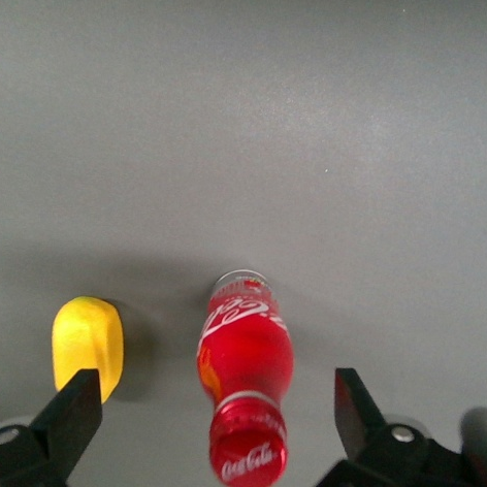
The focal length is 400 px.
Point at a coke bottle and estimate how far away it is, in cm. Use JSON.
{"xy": [247, 375], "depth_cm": 15.9}
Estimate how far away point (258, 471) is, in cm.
12.9
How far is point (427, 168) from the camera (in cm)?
29.9
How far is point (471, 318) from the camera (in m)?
0.316
